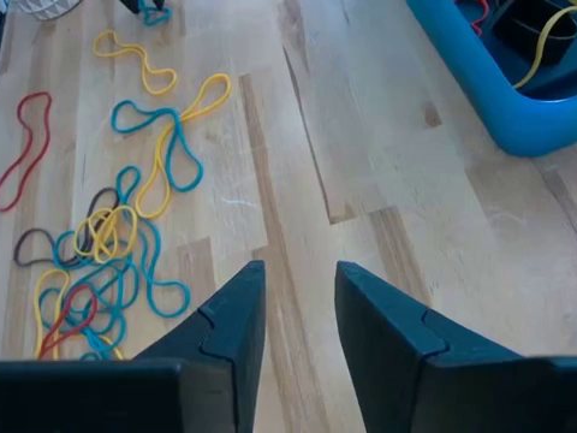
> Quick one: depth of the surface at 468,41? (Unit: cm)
approximately 20 cm
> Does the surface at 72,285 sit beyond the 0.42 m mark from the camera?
no
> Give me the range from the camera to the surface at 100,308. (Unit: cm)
approximately 29 cm
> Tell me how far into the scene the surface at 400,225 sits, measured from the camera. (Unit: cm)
approximately 24 cm
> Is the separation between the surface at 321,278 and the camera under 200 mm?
no
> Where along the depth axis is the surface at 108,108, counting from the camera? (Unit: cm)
approximately 37 cm
